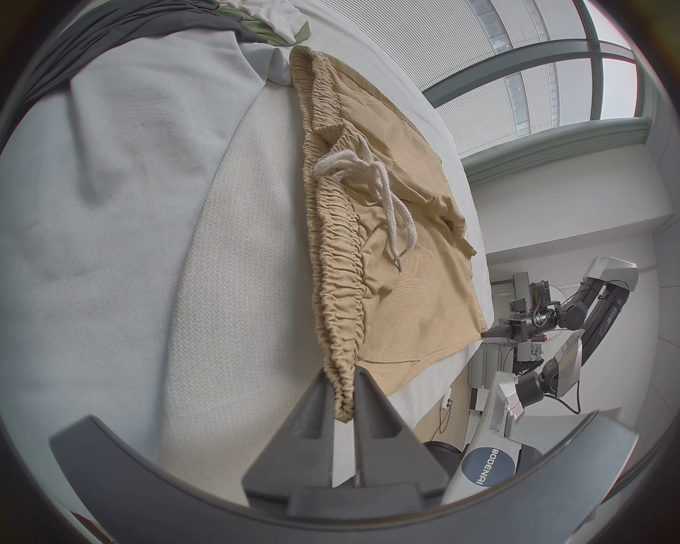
From the camera, how far is the point at (470,368)? 1.722 metres.
What distance is the point at (398,193) from the camera at? 0.192 metres.
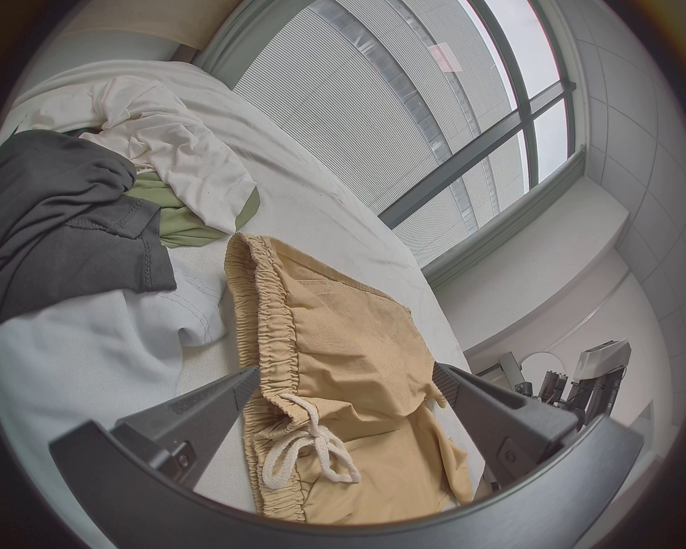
From the camera, how far is the point at (368,201)? 1.334 metres.
What distance is the point at (349,361) from the camera at? 0.154 metres.
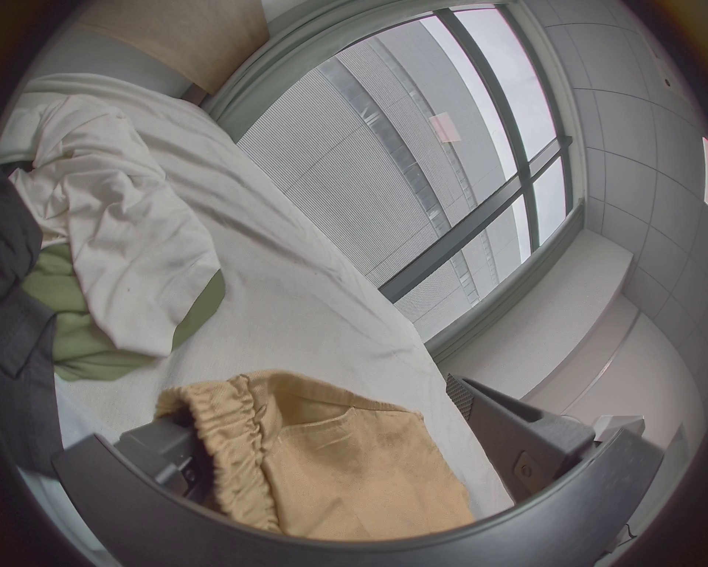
From the camera, how far is the point at (376,194)? 1.089 metres.
What distance is the point at (215,300) from the camera at? 0.163 metres.
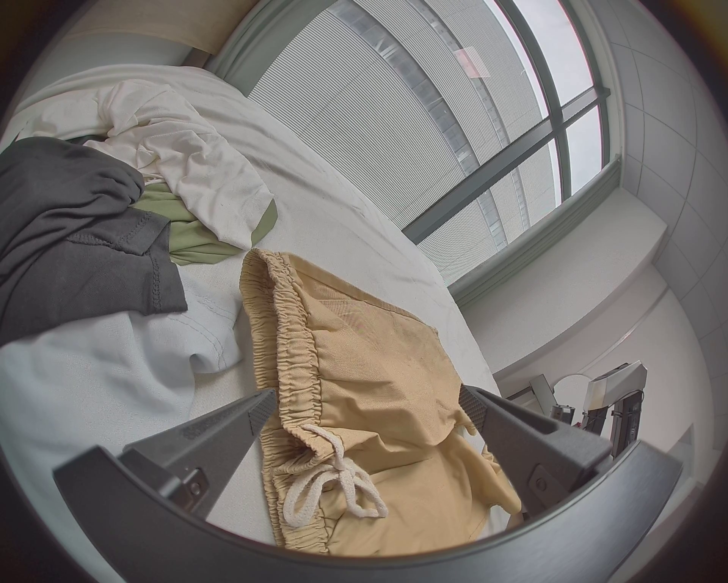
From the camera, how far is the point at (437,208)? 1.300 metres.
What distance is the point at (337,190) from the camera at? 0.584 metres.
